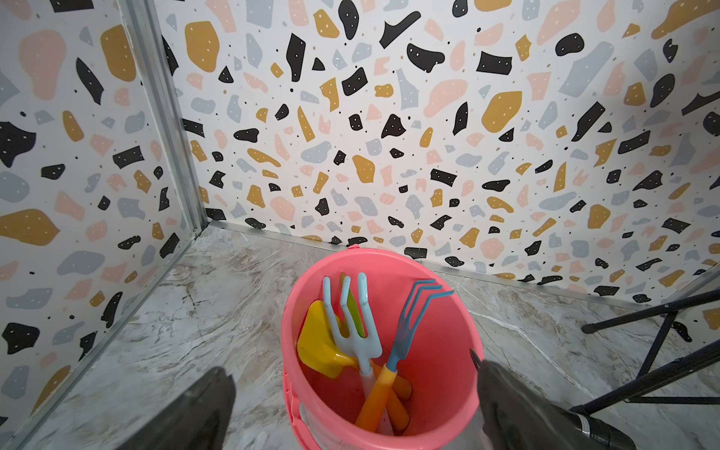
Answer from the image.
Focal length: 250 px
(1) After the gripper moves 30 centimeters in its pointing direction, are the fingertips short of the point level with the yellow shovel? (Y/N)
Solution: N.
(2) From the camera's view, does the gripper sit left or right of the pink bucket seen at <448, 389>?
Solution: Left.
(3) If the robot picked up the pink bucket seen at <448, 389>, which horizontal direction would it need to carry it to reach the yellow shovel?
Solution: Left.
